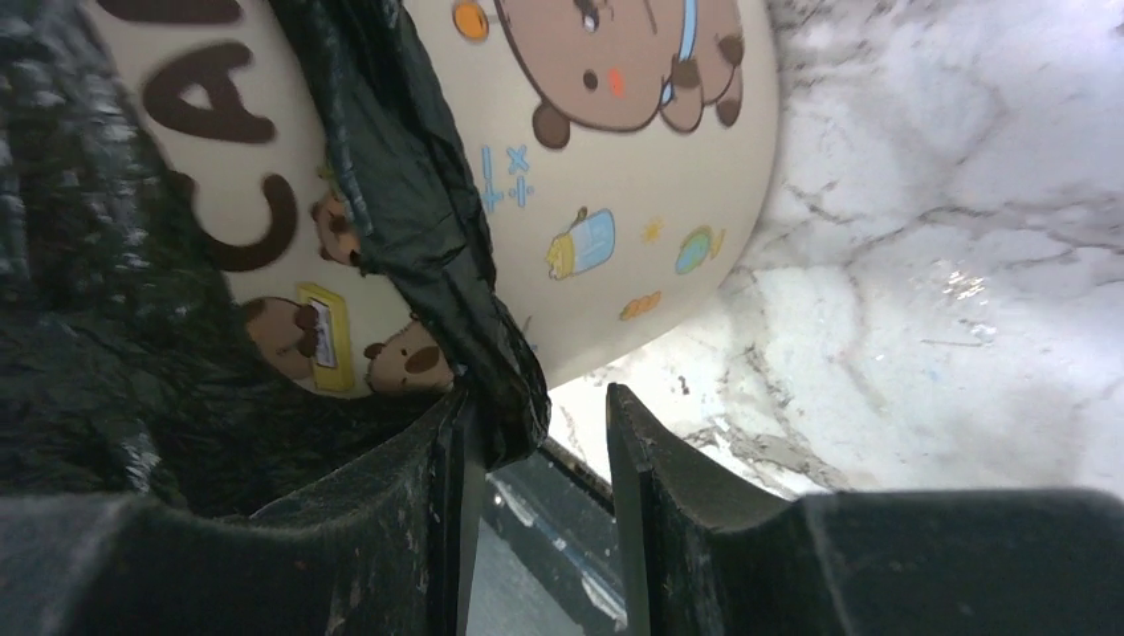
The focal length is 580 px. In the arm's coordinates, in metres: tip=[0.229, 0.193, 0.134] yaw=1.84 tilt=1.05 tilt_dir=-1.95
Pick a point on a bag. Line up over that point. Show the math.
Bag: pixel (399, 199)
Going straight down, the gripper lands at: (545, 394)
Error right in the picture ≈ -0.002 m
Error up in the picture ≈ 0.052 m
Picture right, in the arm's axes = (cos(yaw), sin(yaw)) = (cos(1.84), sin(1.84)) = (-0.266, 0.964)
Picture up, in the arm's axes = (-sin(yaw), cos(yaw)) = (-0.964, -0.266)
Move = error right × picture right + error up × picture up = -0.002 × (-0.266, 0.964) + 0.052 × (-0.964, -0.266) = (-0.050, -0.016) m
New position = tip + move = (0.229, 0.193) + (-0.050, -0.016) = (0.179, 0.177) m
Length of the move = √((-0.050)² + (-0.016)²) = 0.052 m
Lined up before moving (within 0.02 m)? 0.052 ≥ 0.02, so no
